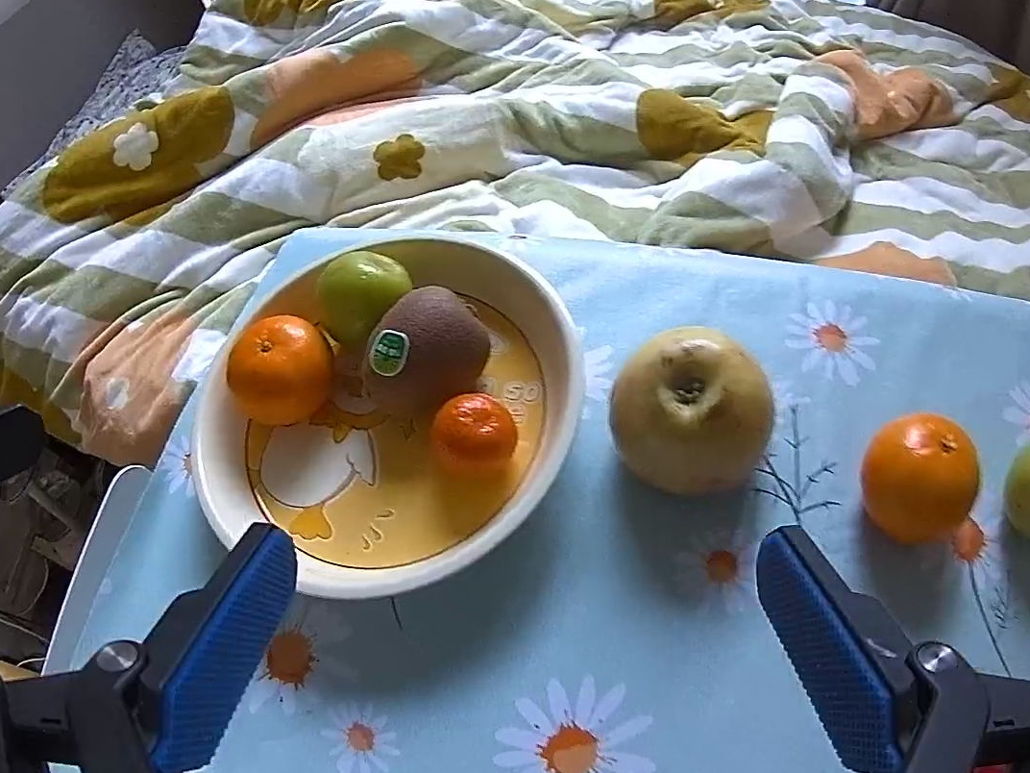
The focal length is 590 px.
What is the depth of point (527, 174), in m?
0.666
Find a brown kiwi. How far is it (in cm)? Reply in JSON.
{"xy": [439, 349], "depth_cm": 26.3}
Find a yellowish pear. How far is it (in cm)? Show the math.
Location: (691, 409)
Edge pixels: (691, 327), (691, 495)
Size in pixels = 495 − 327 = 168 px
Physical size ≈ 6.9 cm
Depth = focal length × physical size / size in pixels = 590 × 6.9 / 168 = 24.2 cm
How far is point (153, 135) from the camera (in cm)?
70.6
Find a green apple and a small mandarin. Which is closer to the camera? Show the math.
Green apple: pixel (362, 291), depth ≈ 28.4 cm
Small mandarin: pixel (475, 436), depth ≈ 24.6 cm
Depths: 24.6 < 28.4
Closer to the camera: small mandarin
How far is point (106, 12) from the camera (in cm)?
92.4
